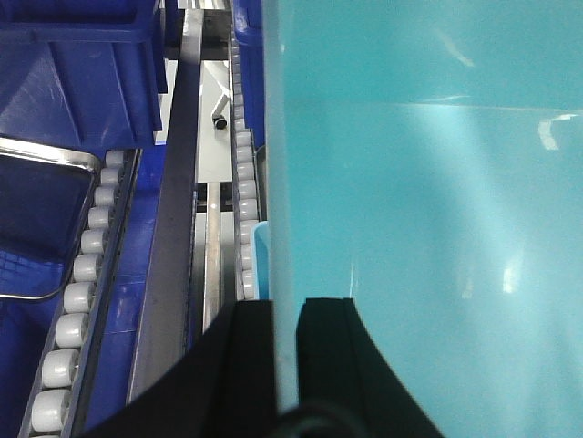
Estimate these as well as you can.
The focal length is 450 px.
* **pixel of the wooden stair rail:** Not in frame.
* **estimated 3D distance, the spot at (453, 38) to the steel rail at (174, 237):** 0.33 m.
